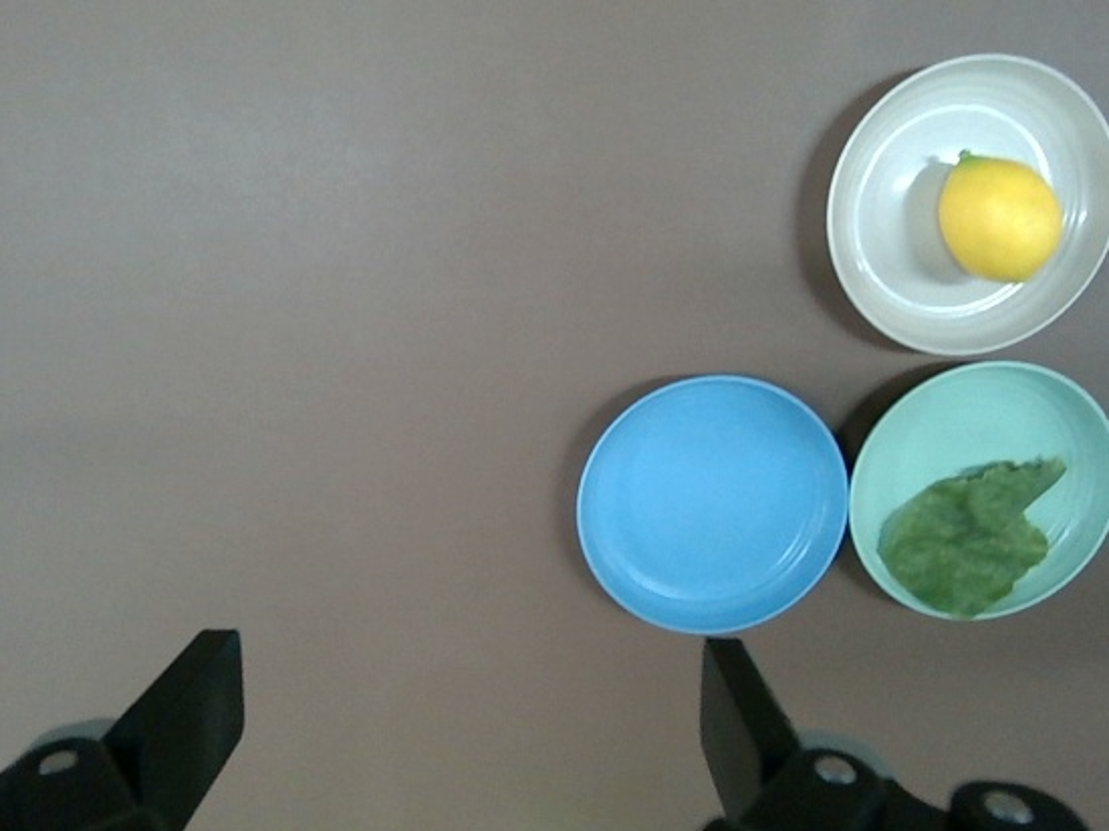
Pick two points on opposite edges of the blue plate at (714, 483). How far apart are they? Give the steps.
Physical size ≈ 19.5 cm
Edge pixels: (579, 505), (845, 505)
Size in the image = 845 - 579 = 266 px
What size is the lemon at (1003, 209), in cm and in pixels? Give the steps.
Physical size ≈ 7.4 cm
Edge pixels: (982, 274), (1019, 162)
Size in the image = sqrt((1019 - 982)^2 + (274 - 162)^2) = 118 px
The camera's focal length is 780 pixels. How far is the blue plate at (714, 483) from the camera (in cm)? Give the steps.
Distance from the camera = focal length * physical size / size in the image = 780 * 19.5 / 266 = 57.2 cm
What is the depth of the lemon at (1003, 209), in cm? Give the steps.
Distance from the camera = focal length * physical size / size in the image = 780 * 7.4 / 118 = 48.9 cm
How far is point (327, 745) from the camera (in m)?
0.631
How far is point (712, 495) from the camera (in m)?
0.584
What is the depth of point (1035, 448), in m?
0.574
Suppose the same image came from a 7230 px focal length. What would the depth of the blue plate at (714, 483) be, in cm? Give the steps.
Distance from the camera = focal length * physical size / size in the image = 7230 * 19.5 / 266 = 530.0 cm
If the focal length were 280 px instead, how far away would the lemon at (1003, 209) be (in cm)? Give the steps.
Distance from the camera = focal length * physical size / size in the image = 280 * 7.4 / 118 = 17.6 cm
